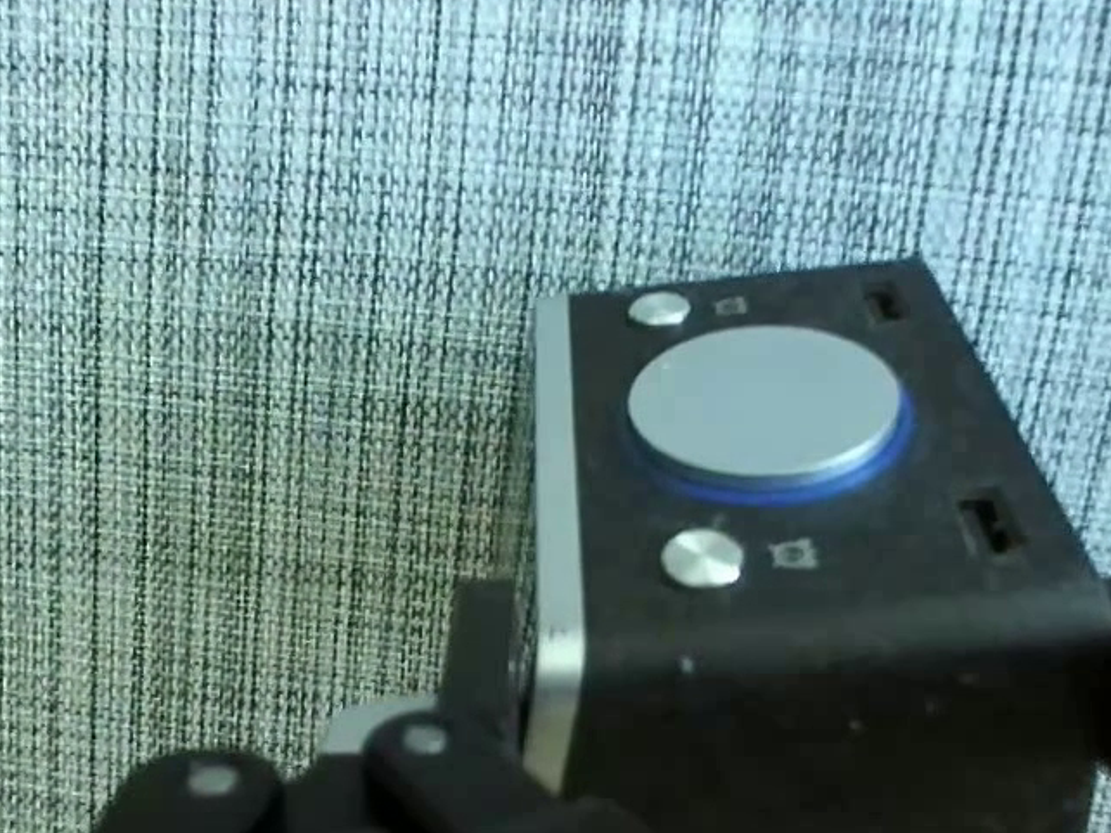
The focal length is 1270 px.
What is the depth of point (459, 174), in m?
0.251
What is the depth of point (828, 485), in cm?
16.5
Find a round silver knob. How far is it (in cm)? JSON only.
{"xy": [765, 402], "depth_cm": 17.6}
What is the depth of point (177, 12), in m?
0.251
